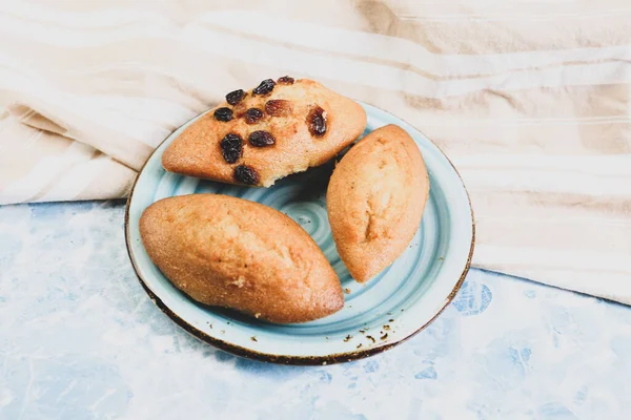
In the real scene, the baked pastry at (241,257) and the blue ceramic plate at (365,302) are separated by 74 mm, point to point.
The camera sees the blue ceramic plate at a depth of 459 mm.
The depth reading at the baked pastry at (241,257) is 435 mm.
